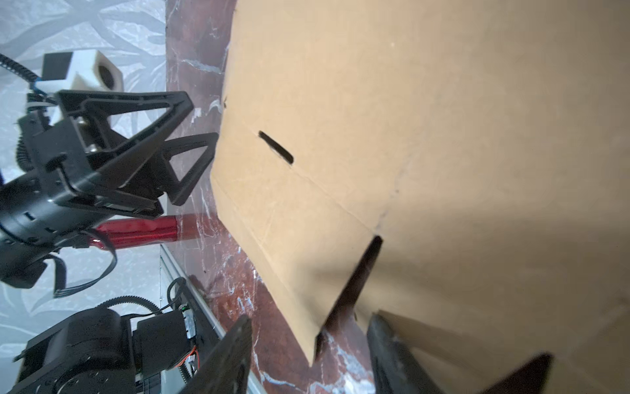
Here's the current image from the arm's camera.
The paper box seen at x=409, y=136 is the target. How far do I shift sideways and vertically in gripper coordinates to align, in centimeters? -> 3.8 cm to the right; 7.0 cm up
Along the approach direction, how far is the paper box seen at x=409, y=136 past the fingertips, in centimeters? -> 1.9 cm
